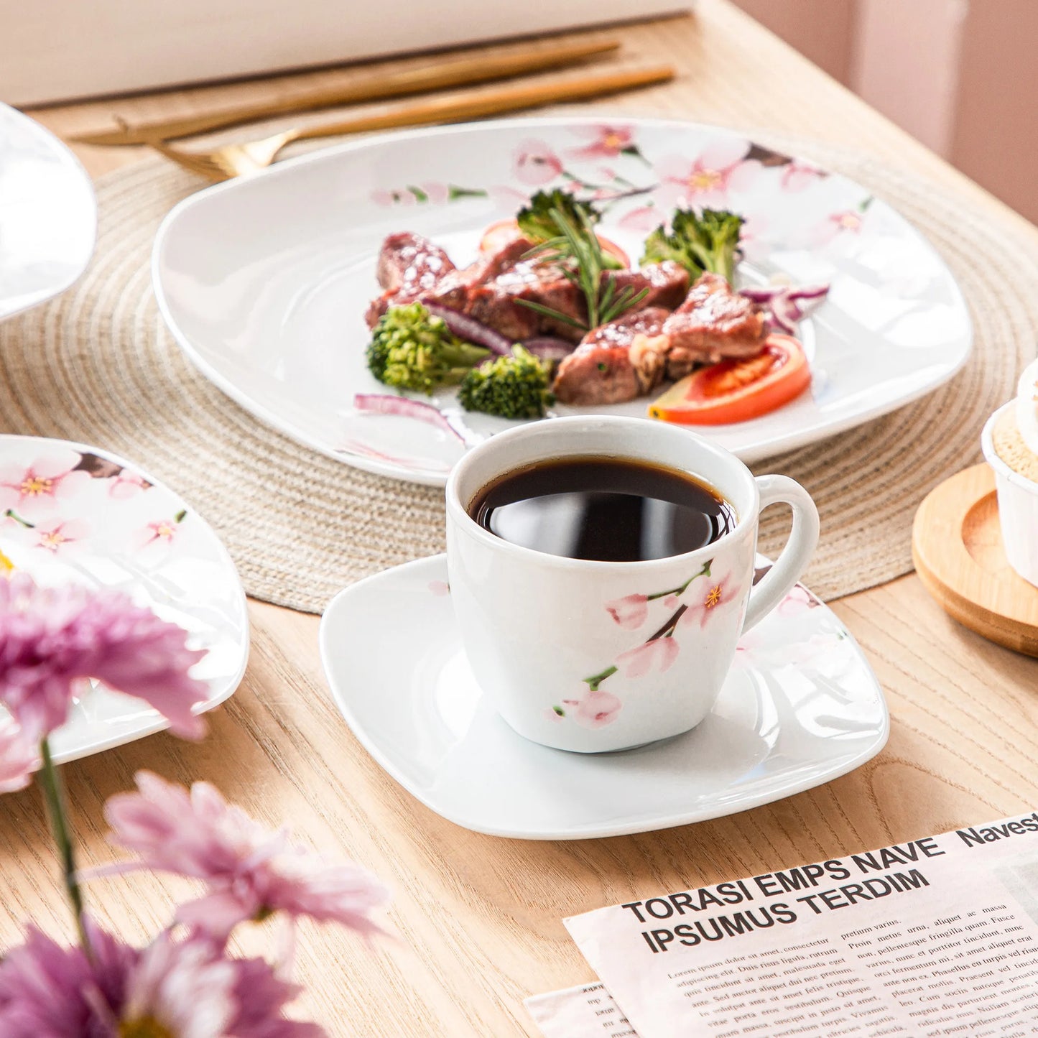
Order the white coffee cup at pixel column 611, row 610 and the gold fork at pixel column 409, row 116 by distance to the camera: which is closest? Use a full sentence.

Of the white coffee cup at pixel column 611, row 610 and the gold fork at pixel column 409, row 116, the shallower in depth is the white coffee cup.

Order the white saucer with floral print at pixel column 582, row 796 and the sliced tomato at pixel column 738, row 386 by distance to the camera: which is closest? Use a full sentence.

Of the white saucer with floral print at pixel column 582, row 796 and the sliced tomato at pixel column 738, row 386, the shallower in depth is the white saucer with floral print.

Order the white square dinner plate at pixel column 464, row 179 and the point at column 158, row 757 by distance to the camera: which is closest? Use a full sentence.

Of the white square dinner plate at pixel column 464, row 179 and the point at column 158, row 757, the shallower in depth is the point at column 158, row 757.

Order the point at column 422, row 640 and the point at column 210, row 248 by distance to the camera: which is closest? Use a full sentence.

Of the point at column 422, row 640 and the point at column 210, row 248, the shallower in depth is the point at column 422, row 640.

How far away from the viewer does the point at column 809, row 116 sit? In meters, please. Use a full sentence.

Looking through the camera, the point at column 809, row 116 is about 0.866 m away.

